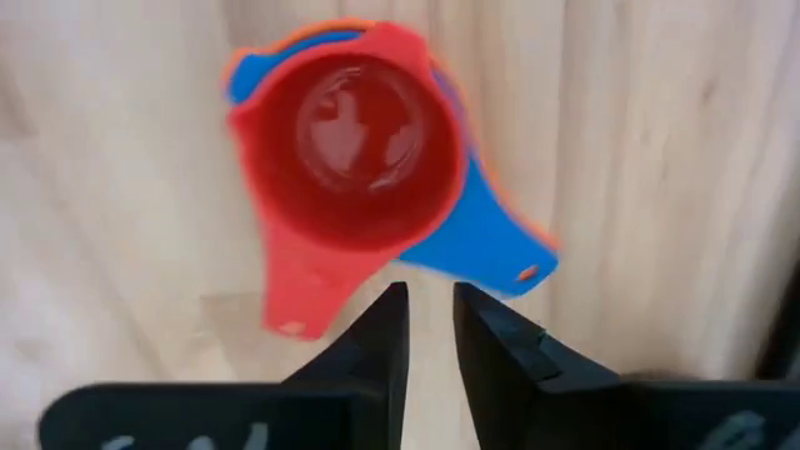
Query: Which side edge of the image is the blue cup at (481, 244) not nearer to than the red cup at (356, 139), left or right?
Result: left
Query: To make the red cup at (356, 139)'s bounding box enclose the blue cup at (481, 244) as well, do you extend it on the left or right side?
Result: right
Query: Scanning upward from the bottom edge of the image, which of the blue cup at (481, 244) or the red cup at (356, 139) do you hit first?
Result: the blue cup
